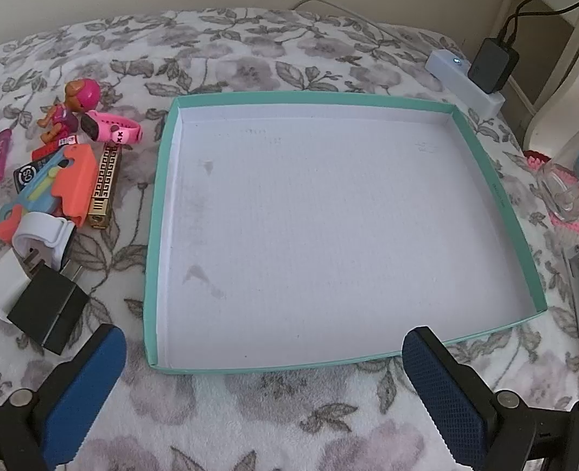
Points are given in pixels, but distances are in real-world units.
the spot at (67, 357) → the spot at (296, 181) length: 22.6 cm
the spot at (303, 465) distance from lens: 17.2 cm
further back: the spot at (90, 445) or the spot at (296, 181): the spot at (296, 181)
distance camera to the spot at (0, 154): 25.6 cm
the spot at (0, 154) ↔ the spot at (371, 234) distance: 38.9 cm
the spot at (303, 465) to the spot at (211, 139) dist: 27.1 cm
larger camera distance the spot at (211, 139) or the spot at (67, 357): the spot at (211, 139)
